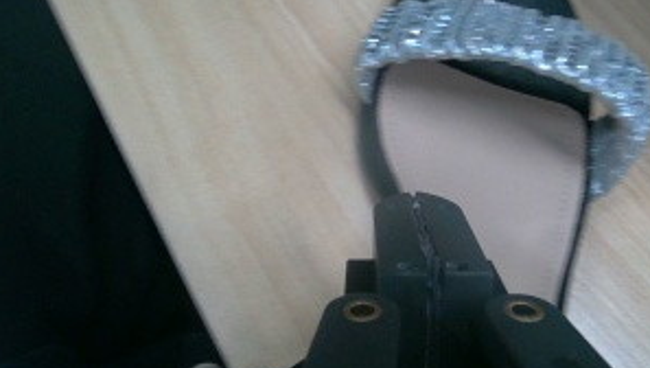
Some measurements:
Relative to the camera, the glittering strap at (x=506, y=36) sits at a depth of 0.143 meters.
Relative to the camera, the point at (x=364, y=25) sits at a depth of 0.208 meters.
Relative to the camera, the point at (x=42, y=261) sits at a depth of 0.216 meters.
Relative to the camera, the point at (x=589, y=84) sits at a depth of 0.138 meters.
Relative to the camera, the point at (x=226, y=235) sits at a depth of 0.180 meters.
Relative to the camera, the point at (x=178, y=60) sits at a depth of 0.210 meters.
